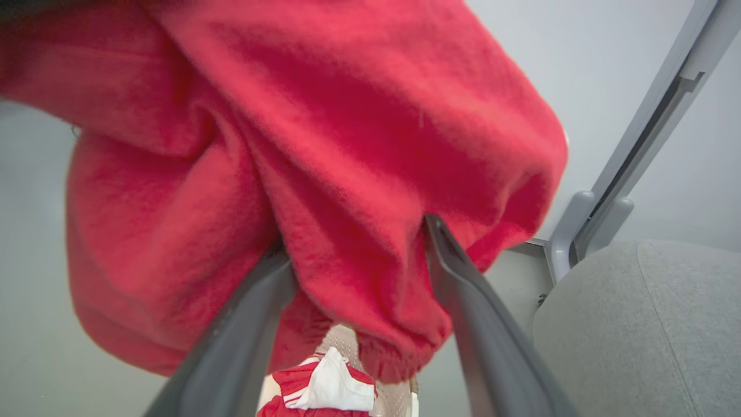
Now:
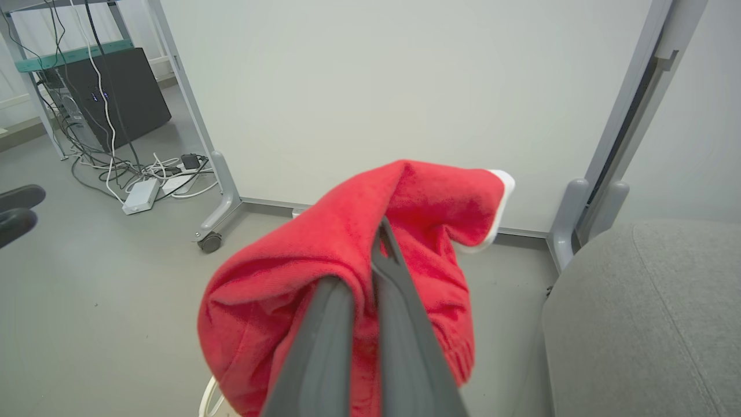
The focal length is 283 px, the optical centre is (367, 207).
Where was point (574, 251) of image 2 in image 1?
[572, 263]
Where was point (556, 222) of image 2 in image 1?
[556, 231]
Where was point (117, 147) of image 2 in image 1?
hidden
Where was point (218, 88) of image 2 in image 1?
hidden
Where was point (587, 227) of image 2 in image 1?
[585, 240]
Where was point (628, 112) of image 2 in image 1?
[644, 129]
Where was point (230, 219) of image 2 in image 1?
hidden
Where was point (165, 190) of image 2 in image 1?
hidden
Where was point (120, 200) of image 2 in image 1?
hidden
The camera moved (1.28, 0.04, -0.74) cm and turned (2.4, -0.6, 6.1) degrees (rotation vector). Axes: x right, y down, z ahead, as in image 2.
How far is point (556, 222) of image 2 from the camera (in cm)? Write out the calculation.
In image 1: (556, 231)
Lens distortion: small
Corrected for the turn = (556, 231) rotated by (-2.4, 0.6, -6.1) degrees = (563, 223)
Parallax in x = 563 - 556 = 7 px, too small to triangulate
Depth: about 68.2 cm
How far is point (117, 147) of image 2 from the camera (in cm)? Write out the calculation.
In image 1: hidden, so can't triangulate
Depth: about 155.3 cm
